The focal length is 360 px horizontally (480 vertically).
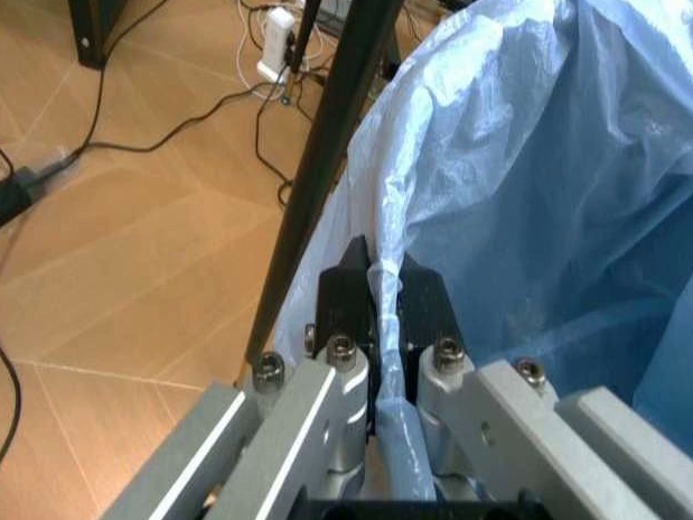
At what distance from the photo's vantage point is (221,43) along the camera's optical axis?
1221mm

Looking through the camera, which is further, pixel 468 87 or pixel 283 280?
pixel 283 280

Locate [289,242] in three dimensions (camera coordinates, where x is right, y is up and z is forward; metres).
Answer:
(-0.076, 0.017, 0.485)

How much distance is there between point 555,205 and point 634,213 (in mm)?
29

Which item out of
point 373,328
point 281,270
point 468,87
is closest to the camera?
point 373,328

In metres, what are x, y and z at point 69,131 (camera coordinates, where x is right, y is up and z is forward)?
(-0.666, 0.231, 0.858)

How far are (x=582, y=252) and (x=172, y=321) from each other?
0.73 metres

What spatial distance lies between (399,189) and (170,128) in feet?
3.37

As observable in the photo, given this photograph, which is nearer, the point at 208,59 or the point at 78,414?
the point at 78,414

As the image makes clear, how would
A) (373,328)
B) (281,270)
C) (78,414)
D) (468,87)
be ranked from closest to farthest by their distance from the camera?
(373,328), (468,87), (281,270), (78,414)

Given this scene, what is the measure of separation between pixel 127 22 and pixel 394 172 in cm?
133.7

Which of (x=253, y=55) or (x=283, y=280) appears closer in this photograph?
(x=283, y=280)

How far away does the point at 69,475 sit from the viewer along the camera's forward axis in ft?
1.85

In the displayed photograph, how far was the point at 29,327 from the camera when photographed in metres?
0.64

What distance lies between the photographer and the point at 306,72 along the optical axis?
51.24 inches

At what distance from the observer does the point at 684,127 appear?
125 mm

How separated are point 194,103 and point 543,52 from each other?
108.8 cm

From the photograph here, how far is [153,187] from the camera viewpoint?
86.3cm

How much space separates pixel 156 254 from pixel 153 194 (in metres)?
0.14

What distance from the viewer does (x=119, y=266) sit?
745 millimetres

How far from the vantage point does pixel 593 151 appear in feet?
0.47

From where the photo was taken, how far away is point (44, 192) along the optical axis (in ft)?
2.50

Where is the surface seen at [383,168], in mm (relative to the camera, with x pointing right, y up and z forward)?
(11, 20, 108)
